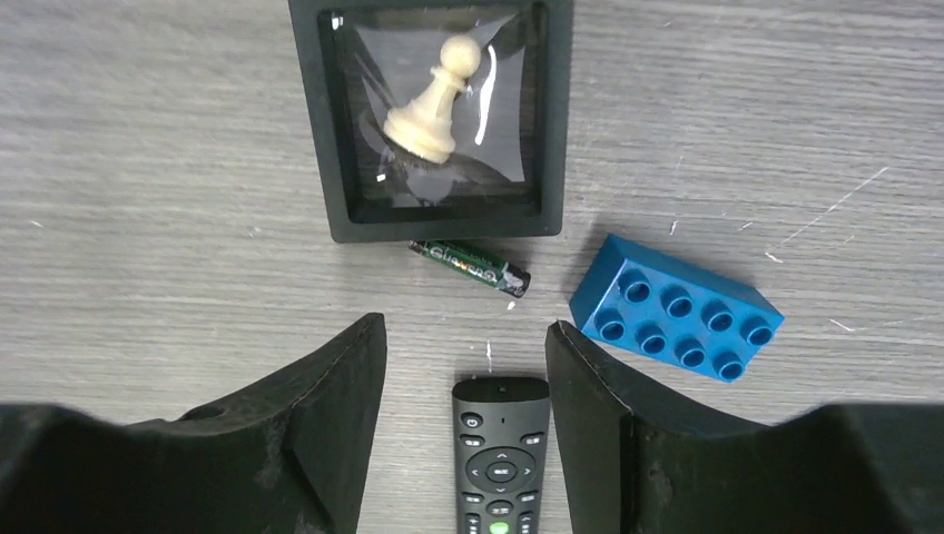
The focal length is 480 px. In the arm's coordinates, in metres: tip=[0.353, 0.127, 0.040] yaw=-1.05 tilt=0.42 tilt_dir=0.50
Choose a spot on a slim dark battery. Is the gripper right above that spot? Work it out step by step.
Slim dark battery: pixel (456, 255)
Spot straight below the gripper: (465, 280)
Error right in the image ≈ -0.002 m
Error up in the image ≈ 0.014 m
Image right, in the arm's axes = (cos(yaw), sin(yaw)) = (cos(-1.05), sin(-1.05)) = (0.498, -0.867)
Image up, in the arm's axes = (-sin(yaw), cos(yaw)) = (0.867, 0.498)
Move = error right * image right + error up * image up = -0.002 * (0.498, -0.867) + 0.014 * (0.867, 0.498) = (0.011, 0.009) m
Goal = tip + move = (0.353, 0.127) + (0.011, 0.009) = (0.364, 0.136) m
Length of the move = sqrt(0.011^2 + 0.009^2) = 0.014 m
Lined up (within 0.02 m)? 0.014 < 0.02, so yes
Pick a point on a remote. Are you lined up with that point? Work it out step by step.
Remote: pixel (500, 403)
Spot straight below the gripper: (465, 280)
Error right in the image ≈ 0.014 m
Error up in the image ≈ -0.048 m
Image right, in the arm's axes = (cos(yaw), sin(yaw)) = (cos(-1.05), sin(-1.05)) = (0.498, -0.867)
Image up, in the arm's axes = (-sin(yaw), cos(yaw)) = (0.867, 0.498)
Move = error right * image right + error up * image up = 0.014 * (0.498, -0.867) + (-0.048) * (0.867, 0.498) = (-0.035, -0.036) m
Goal = tip + move = (0.353, 0.127) + (-0.035, -0.036) = (0.318, 0.091) m
Length of the move = sqrt((-0.035)^2 + (-0.036)^2) = 0.050 m
Lined up (within 0.02 m)? 0.050 >= 0.02, so no
